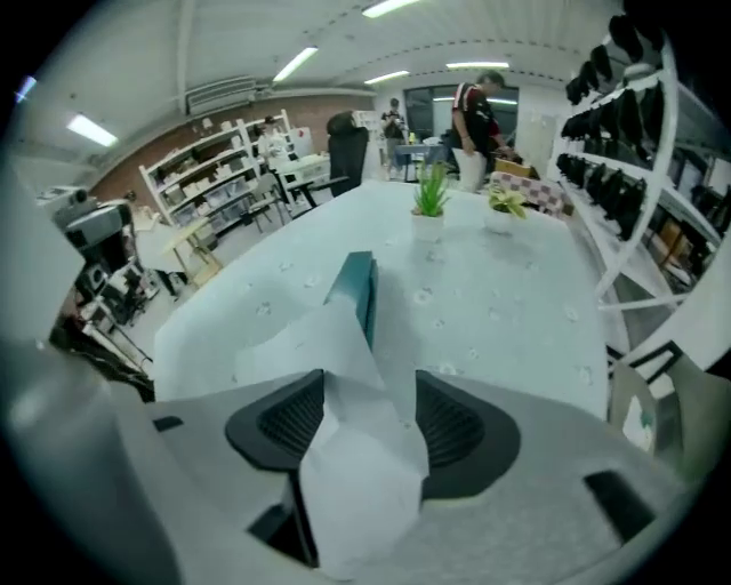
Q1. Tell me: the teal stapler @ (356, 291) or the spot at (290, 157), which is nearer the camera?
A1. teal stapler @ (356, 291)

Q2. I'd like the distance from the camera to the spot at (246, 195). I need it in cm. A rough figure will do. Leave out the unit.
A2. 287

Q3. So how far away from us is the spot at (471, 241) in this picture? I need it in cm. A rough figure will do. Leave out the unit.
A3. 26

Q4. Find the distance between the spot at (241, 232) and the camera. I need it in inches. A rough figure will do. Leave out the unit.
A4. 106

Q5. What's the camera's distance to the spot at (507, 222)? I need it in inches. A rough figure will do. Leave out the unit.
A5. 9

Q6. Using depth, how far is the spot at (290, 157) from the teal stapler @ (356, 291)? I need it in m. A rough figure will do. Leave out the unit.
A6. 4.57

